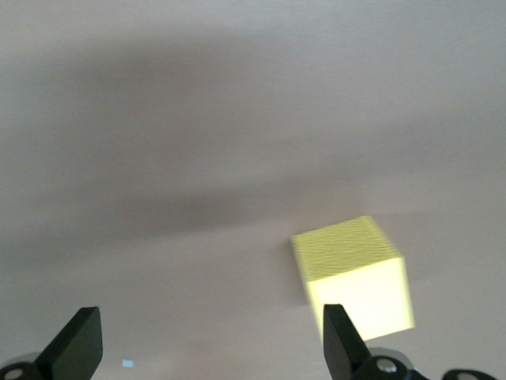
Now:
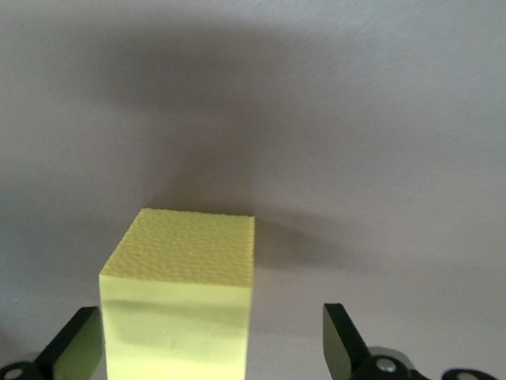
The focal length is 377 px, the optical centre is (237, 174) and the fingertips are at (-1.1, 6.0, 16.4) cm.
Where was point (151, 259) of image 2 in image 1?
[329, 262]
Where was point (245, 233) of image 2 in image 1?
[371, 227]
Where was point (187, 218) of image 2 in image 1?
[327, 231]
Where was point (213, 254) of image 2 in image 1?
[361, 246]
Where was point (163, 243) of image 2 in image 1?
[327, 252]
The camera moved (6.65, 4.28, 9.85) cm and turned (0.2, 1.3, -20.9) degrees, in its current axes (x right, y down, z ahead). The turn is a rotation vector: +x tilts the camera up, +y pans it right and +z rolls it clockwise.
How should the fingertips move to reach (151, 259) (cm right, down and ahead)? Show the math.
Same point in image 1: (329, 262)
Lens distortion: small
With the camera's turn undone = (329, 262) rotated by (-0.2, -1.3, 20.9) degrees = (283, 288)
Disparity in x = 283 - 151 = 132 px
Pixels from centre = 283 - 237 = 46 px
Depth = (focal length * move right - pixels from centre * move ahead) / disparity = (377 * 6.65 - 46 * 9.85) / 132 = (2507.05 - 453.1) / 132 = 2053.95 / 132 = 15.6 cm
Right of the camera = (x - centre x) * depth / focal length = (151 - 237) * 15.6 / 377 = -3.6 cm
Down from the camera = (y - centre y) * depth / focal length = (259 - 174) * 15.6 / 377 = 3.5 cm
Offset = (right, down, depth) - fingertips = (-3.6, 3.5, 15.6) - (-1.1, 6.0, 16.4) = (-2.5, -2.5, -0.8) cm
Between the fingers? no
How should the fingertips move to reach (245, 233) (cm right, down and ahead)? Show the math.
Same point in image 1: (371, 227)
Lens distortion: small
With the camera's turn undone = (371, 227) rotated by (-0.2, -1.3, 20.9) degrees = (334, 270)
Disparity in x = 334 - 245 = 89 px
Pixels from centre = 334 - 237 = 97 px
Depth = (focal length * move right - pixels from centre * move ahead) / disparity = (377 * 6.65 - 97 * 9.85) / 89 = (2507.05 - 955.45) / 89 = 1551.6 / 89 = 17.4 cm
Right of the camera = (x - centre x) * depth / focal length = (245 - 237) * 17.4 / 377 = 0.4 cm
Down from the camera = (y - centre y) * depth / focal length = (233 - 174) * 17.4 / 377 = 2.7 cm
Offset = (right, down, depth) - fingertips = (0.4, 2.7, 17.4) - (-1.1, 6.0, 16.4) = (1.5, -3.3, 1.0) cm
Between the fingers? no
